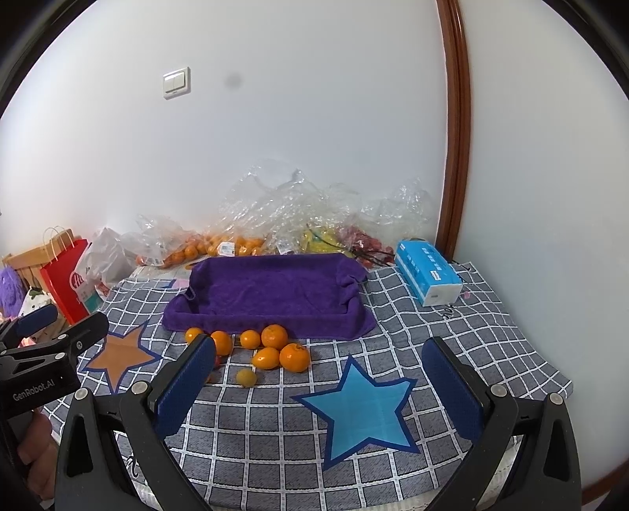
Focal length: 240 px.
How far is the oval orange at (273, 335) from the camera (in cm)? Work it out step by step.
Actual size: about 4.2 cm
Edges: (262, 332), (288, 340)
Apparent size = sqrt((288 - 262)^2 + (340 - 332)^2) = 27 px
Depth = focal length * actual size / apparent size = 240 * 4.2 / 27 = 37.3 cm
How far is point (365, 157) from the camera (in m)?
0.607
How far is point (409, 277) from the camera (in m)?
0.482
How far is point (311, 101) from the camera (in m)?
0.520
